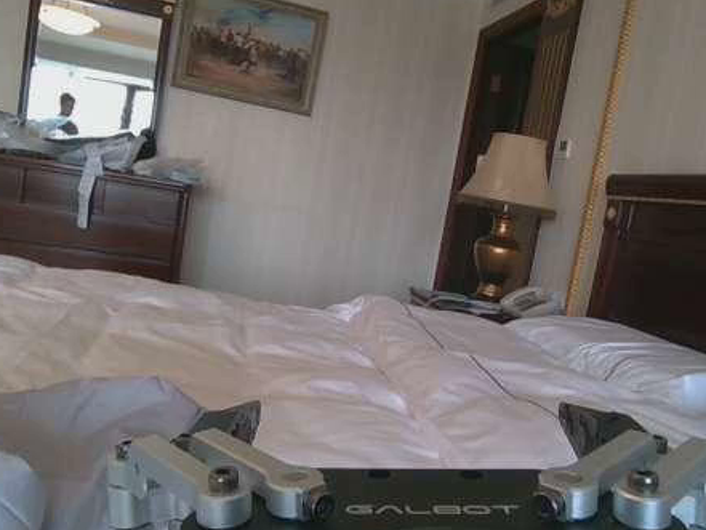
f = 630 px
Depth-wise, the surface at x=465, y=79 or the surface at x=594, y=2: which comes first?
The surface at x=594, y=2
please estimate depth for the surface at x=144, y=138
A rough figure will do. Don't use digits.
Three hundred forty-seven centimetres
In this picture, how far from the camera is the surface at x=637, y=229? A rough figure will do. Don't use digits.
Two hundred thirteen centimetres
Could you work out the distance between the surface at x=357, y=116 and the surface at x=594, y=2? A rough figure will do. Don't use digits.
One hundred fifty-eight centimetres
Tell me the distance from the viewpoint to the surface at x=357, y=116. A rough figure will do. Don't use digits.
Three hundred eighty-six centimetres
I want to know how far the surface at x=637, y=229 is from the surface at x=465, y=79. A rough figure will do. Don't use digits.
Two hundred fourteen centimetres
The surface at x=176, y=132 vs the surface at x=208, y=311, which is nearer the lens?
The surface at x=208, y=311
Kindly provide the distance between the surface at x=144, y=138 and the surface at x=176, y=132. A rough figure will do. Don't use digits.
Twenty-three centimetres
